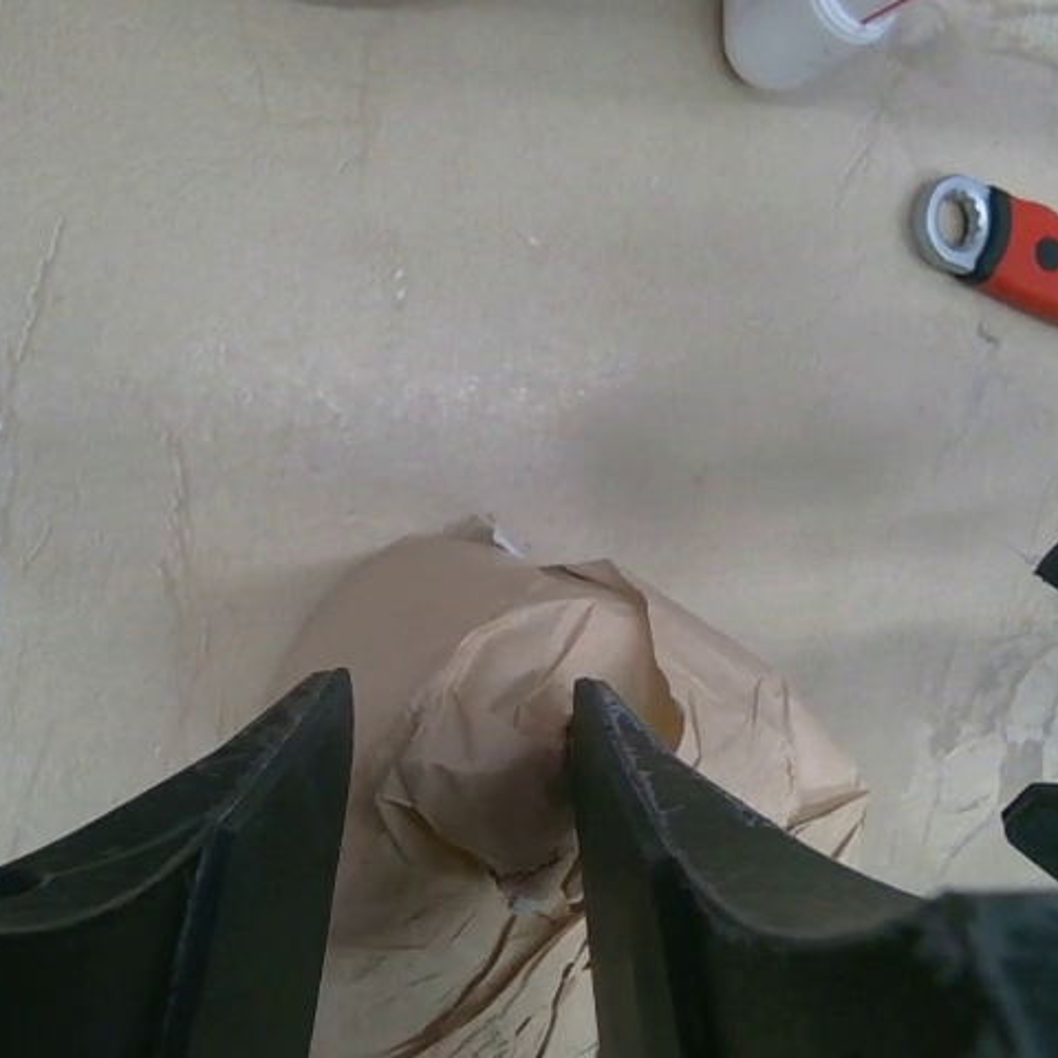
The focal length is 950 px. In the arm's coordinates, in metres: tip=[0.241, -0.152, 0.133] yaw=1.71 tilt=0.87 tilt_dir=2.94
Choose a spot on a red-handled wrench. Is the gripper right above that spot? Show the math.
Red-handled wrench: at (1043, 263)
Spot straight below the gripper: (457, 688)
Gap right in the image ≈ 0.263 m
Gap up in the image ≈ 0.118 m
Image right, in the arm's axes = (cos(yaw), sin(yaw)) = (cos(1.71), sin(1.71)) = (-0.139, 0.990)
Image up, in the arm's axes = (-sin(yaw), cos(yaw)) = (-0.990, -0.139)
Move = gap right * image right + gap up * image up = 0.263 * (-0.139, 0.990) + 0.118 * (-0.990, -0.139) = (-0.153, 0.244) m
New position = tip + move = (0.241, -0.152) + (-0.153, 0.244) = (0.088, 0.092) m
Length of the move = sqrt((-0.153)^2 + 0.244^2) = 0.288 m
Lined up (within 0.02 m)? 0.288 >= 0.02, so no
